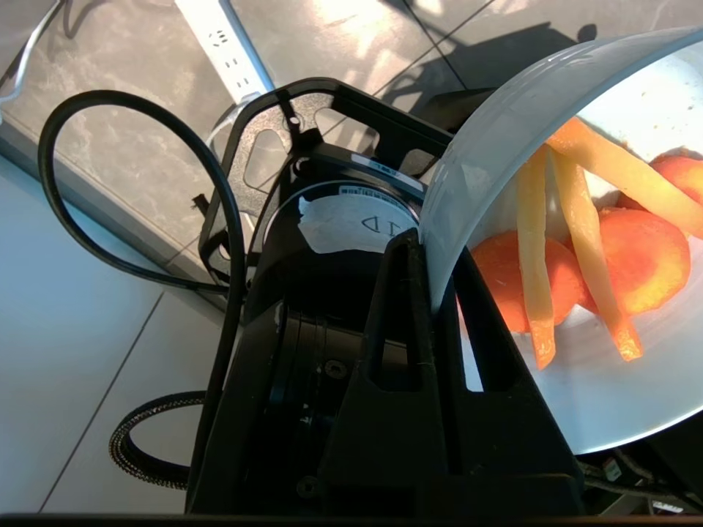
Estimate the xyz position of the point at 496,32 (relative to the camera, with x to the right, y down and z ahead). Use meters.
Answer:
(0.204, -0.323, 0.658)

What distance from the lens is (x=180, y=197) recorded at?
0.906 m

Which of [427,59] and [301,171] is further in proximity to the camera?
[427,59]

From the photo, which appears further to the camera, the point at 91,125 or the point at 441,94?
the point at 91,125

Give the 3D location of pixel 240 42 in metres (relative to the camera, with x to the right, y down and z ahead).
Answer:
(-0.154, -0.311, 0.686)

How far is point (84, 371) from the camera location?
28.88 inches

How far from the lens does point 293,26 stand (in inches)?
27.11

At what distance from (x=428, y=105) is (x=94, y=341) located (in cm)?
62.5

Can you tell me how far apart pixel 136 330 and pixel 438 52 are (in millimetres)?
666

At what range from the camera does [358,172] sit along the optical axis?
0.816 feet

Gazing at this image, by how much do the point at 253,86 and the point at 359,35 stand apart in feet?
0.568

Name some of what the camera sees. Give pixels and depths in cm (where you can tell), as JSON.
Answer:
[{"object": "white power strip", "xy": [225, 51], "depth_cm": 69.3}, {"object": "scraps", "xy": [647, 256]}]

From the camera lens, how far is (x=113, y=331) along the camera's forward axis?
80.6 cm

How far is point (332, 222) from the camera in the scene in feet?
0.688

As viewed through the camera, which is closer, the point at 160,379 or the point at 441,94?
the point at 441,94

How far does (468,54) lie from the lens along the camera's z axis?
68.1 cm

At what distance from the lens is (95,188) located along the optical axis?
0.912 meters

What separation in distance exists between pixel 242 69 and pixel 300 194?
550mm
